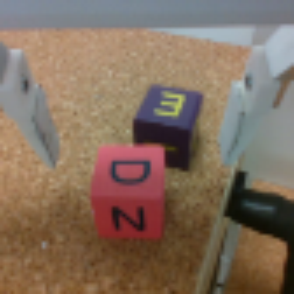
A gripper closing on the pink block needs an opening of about 3.3 centimetres.
